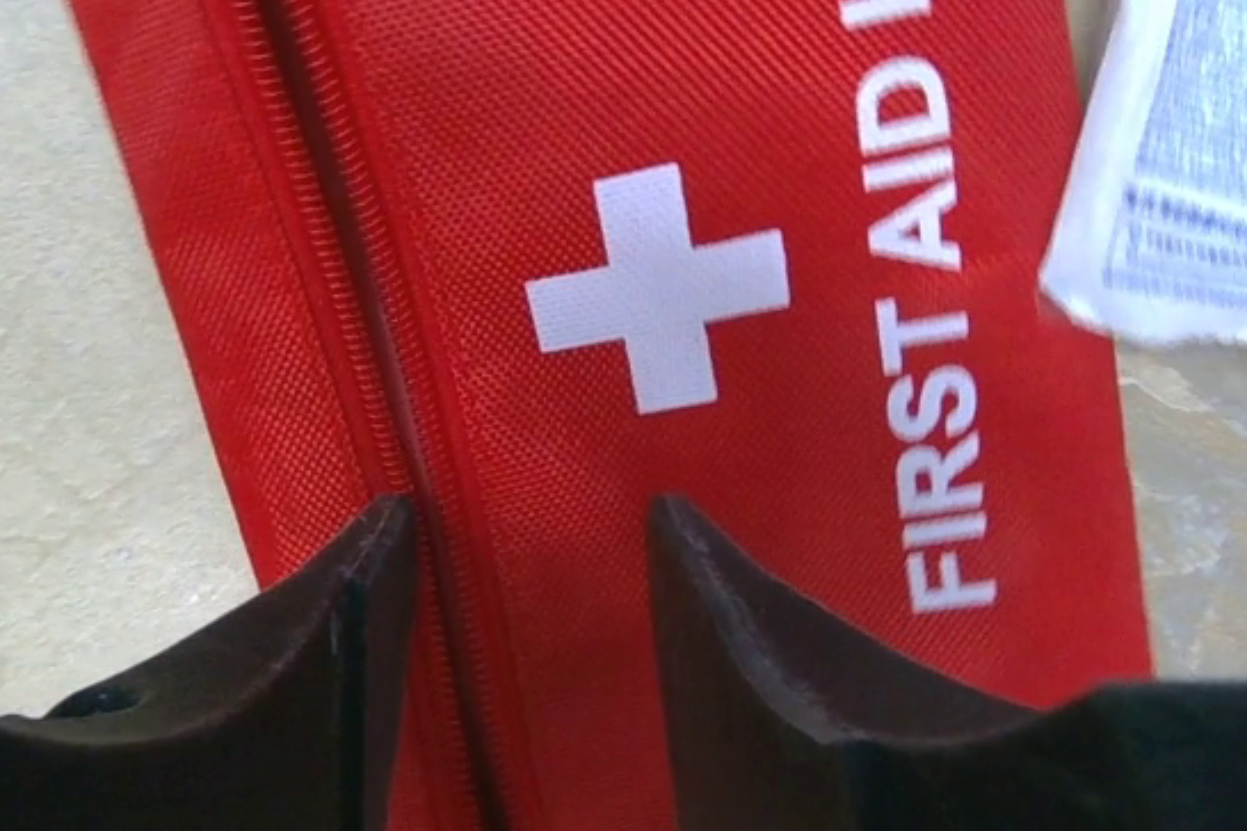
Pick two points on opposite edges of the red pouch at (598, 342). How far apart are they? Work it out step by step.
Physical size: about 12.4 cm
Endpoints: (202, 400), (1034, 280)
Size in pixels = sqrt((1034 - 202)^2 + (400 - 280)^2) = 841 px
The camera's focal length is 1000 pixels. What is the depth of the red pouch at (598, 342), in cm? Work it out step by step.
Distance = focal length * physical size / size in pixels = 1000 * 12.4 / 841 = 14.7 cm
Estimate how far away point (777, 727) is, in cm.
6.6
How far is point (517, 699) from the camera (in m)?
0.16
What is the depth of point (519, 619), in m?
0.15
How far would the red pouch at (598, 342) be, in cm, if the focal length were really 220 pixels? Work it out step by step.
Distance = focal length * physical size / size in pixels = 220 * 12.4 / 841 = 3.2 cm
